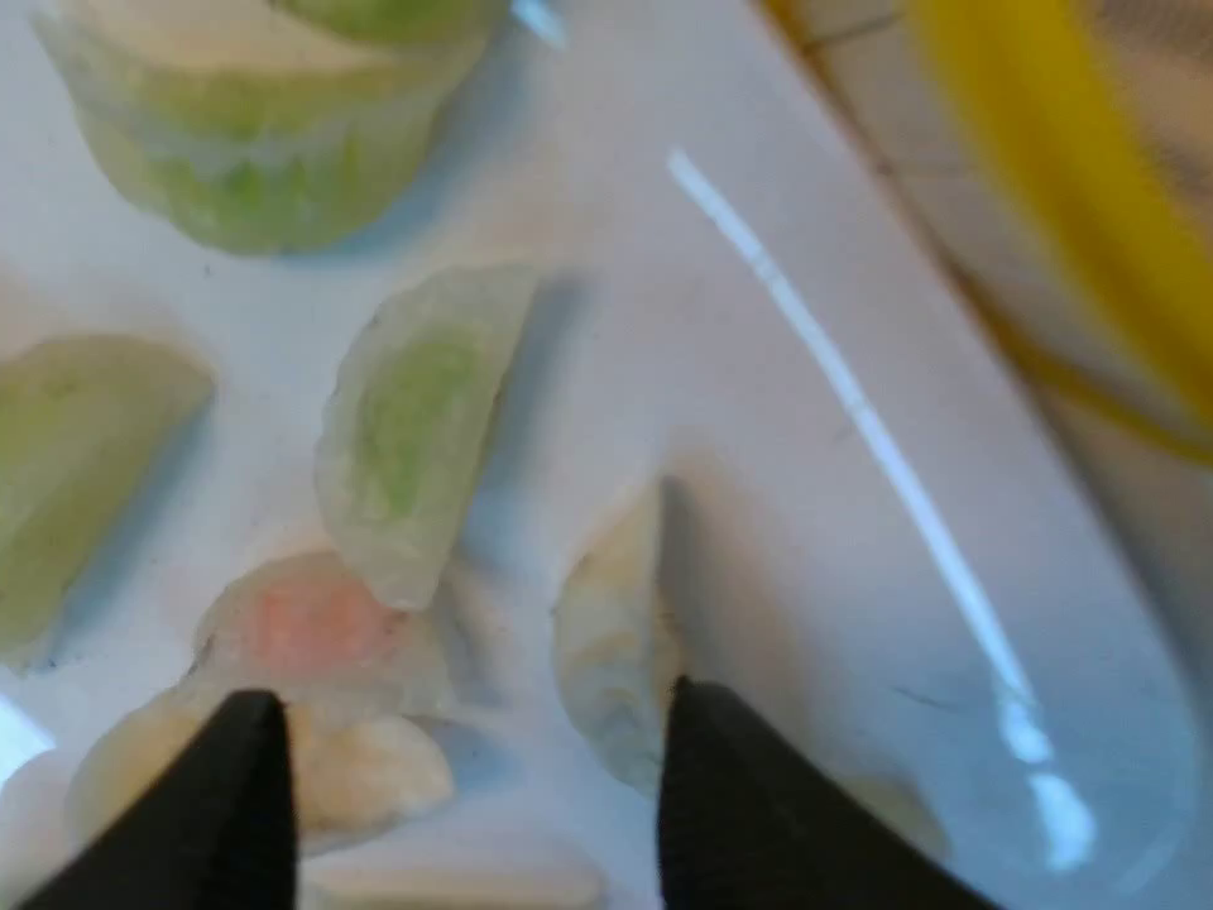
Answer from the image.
Question: Camera-to-bamboo steamer basket at 1056,190 range? Measure in cm. Answer in a sentence.
Answer: Along the camera's viewing axis, the bamboo steamer basket at 1056,190 is 11cm out.

Question: Camera-to-white plate at 741,381 range? Measure in cm. Answer in a sentence.
Answer: Along the camera's viewing axis, the white plate at 741,381 is 17cm out.

Question: Camera-to-whitish dumpling at 614,645 range? Measure in cm. Answer in a sentence.
Answer: Along the camera's viewing axis, the whitish dumpling at 614,645 is 18cm out.

